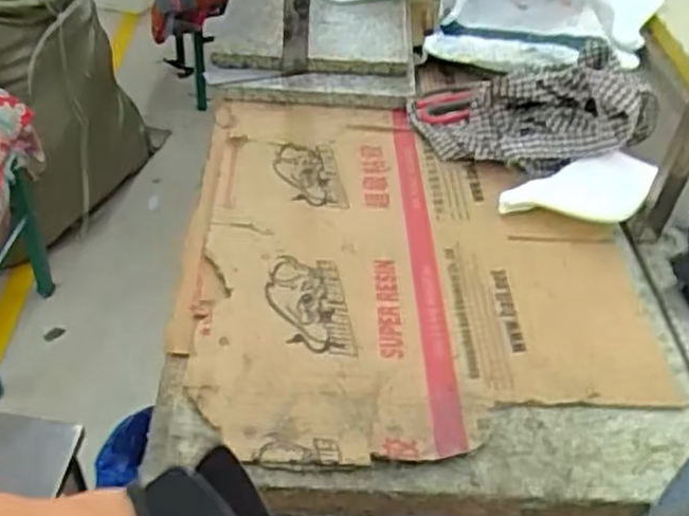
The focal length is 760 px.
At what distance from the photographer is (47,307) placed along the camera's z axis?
1.717 m

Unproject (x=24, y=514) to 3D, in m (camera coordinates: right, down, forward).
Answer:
(-0.170, 0.136, 0.391)

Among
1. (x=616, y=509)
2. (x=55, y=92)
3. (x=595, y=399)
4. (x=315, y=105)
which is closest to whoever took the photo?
(x=616, y=509)

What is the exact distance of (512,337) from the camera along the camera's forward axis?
0.787m

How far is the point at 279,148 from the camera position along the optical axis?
3.359 ft

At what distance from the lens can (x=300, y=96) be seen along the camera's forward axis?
111.1 centimetres

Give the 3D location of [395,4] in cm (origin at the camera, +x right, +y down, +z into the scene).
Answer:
(8.2, -41.6, 127.4)

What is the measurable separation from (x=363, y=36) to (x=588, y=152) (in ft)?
1.273

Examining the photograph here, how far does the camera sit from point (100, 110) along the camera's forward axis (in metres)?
1.723

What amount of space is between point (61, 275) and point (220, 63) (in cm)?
87.1

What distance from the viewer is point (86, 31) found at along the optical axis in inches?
62.05

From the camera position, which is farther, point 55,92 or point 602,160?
point 55,92

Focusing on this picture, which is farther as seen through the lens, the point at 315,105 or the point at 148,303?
the point at 148,303

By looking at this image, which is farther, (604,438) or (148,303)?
(148,303)

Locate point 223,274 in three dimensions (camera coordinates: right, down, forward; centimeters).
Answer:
(-13.1, 1.8, 82.1)

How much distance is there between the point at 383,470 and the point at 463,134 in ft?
1.691

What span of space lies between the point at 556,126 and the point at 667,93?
0.434 metres

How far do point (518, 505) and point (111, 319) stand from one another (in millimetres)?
1235

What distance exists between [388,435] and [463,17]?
80.5cm

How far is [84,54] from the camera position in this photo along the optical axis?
158.8 centimetres

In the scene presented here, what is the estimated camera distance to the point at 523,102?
1016mm

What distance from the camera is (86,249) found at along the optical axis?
5.990ft

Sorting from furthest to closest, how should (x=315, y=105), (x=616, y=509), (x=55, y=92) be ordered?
1. (x=55, y=92)
2. (x=315, y=105)
3. (x=616, y=509)
